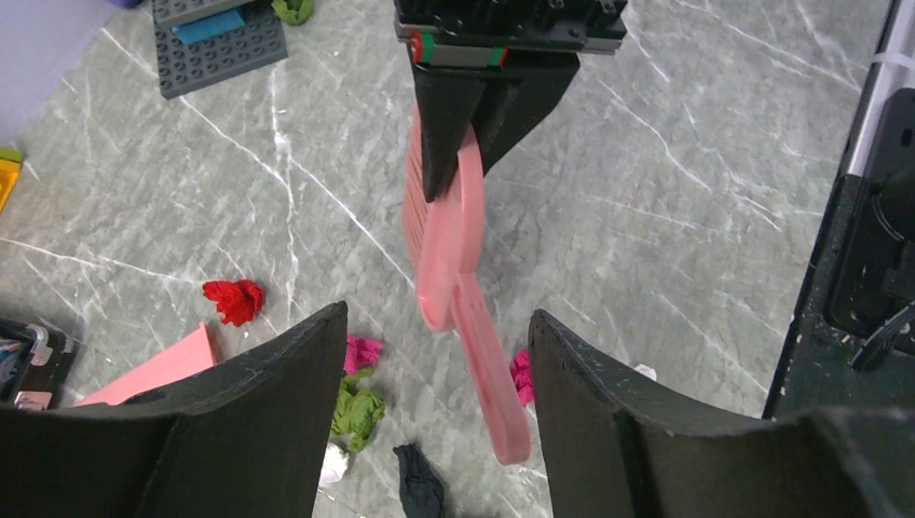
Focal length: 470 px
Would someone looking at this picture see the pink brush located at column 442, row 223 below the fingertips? Nope.
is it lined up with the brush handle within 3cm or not Nope.
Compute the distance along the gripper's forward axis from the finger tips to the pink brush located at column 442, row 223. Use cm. That'd be 7.0cm.
